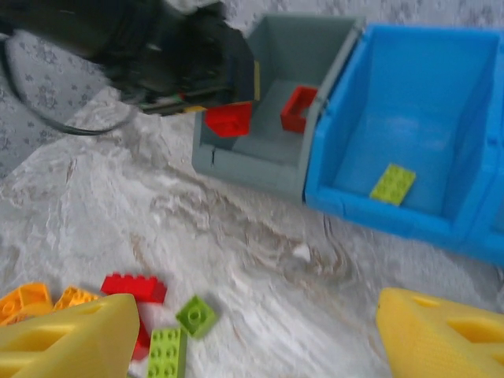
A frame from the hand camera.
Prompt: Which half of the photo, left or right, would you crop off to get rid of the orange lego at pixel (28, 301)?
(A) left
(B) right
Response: A

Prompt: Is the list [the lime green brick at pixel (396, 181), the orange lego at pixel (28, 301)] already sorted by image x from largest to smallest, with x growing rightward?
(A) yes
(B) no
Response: A

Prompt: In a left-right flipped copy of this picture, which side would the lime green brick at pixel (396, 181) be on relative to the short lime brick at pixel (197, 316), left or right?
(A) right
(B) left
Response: B

